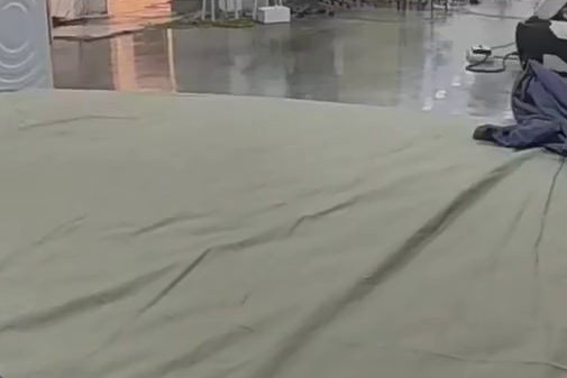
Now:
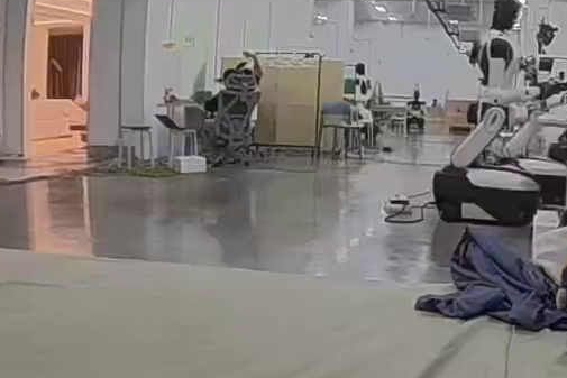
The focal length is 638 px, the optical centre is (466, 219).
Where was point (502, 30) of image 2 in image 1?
out of view
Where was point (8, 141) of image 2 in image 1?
[91, 0]
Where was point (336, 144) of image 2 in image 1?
out of view
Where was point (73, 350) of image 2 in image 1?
[142, 169]
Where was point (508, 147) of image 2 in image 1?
out of view
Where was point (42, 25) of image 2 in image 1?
out of view
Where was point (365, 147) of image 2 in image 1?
out of view
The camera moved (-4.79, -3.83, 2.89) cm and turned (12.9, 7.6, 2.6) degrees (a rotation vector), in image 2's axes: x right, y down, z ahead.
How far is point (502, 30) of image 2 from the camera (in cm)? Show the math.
In image 1: out of view, so can't triangulate
Estimated depth ≈ 427.5 cm
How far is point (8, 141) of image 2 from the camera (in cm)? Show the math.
In image 1: (91, 0)
Lens distortion: too large to triangulate
Estimated depth ≈ 647.0 cm
